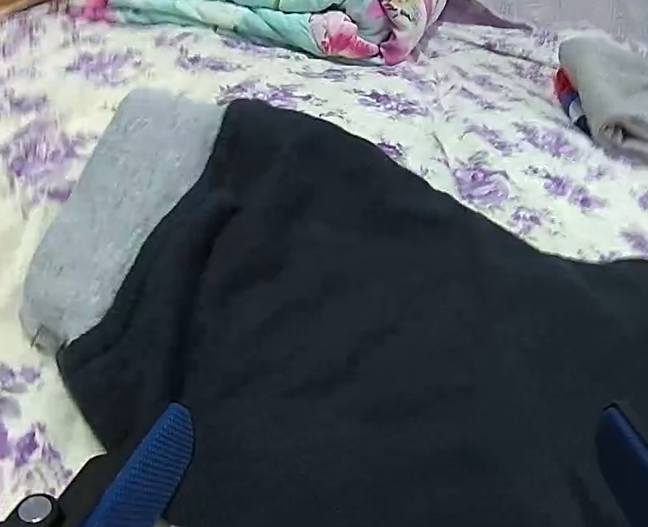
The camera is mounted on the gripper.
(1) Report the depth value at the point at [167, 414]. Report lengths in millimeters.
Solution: 100 mm
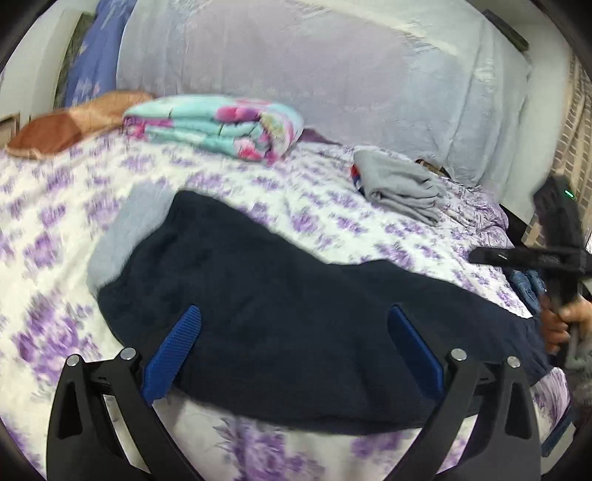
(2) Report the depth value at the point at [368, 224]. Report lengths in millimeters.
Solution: 375 mm
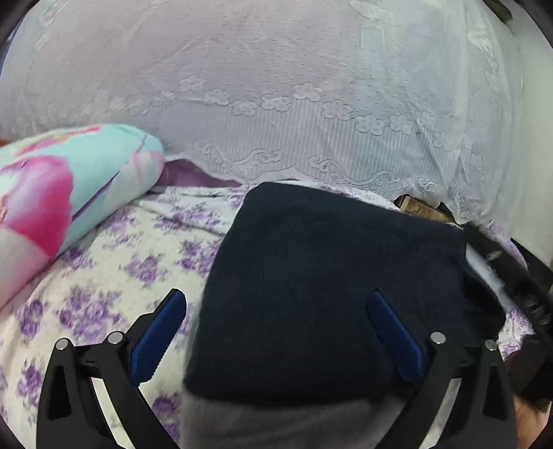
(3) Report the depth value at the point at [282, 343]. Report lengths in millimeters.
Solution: 104 mm
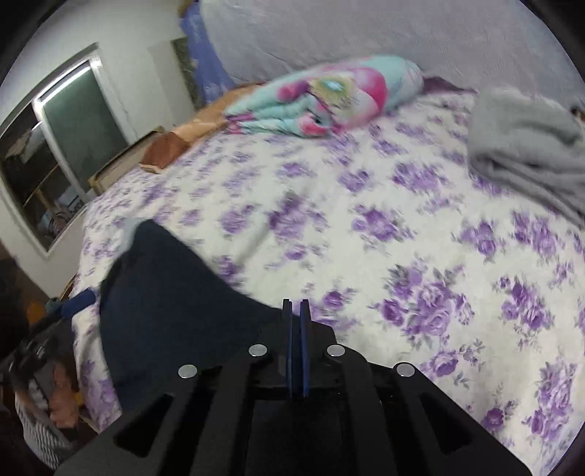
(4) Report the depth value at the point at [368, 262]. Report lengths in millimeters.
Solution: 182 mm
